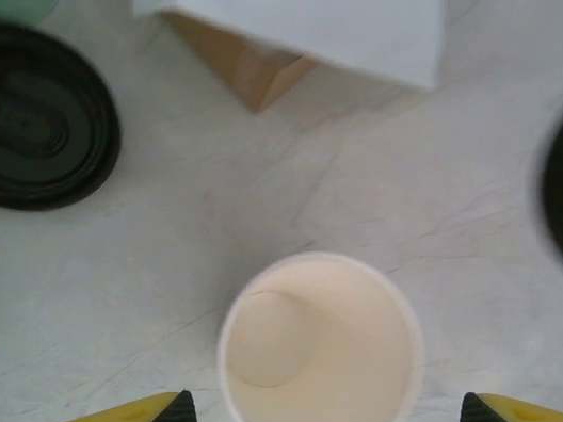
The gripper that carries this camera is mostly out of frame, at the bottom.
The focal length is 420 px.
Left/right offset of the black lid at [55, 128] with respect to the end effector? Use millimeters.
146 mm left.
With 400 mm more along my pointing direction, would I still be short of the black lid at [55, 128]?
Nope.
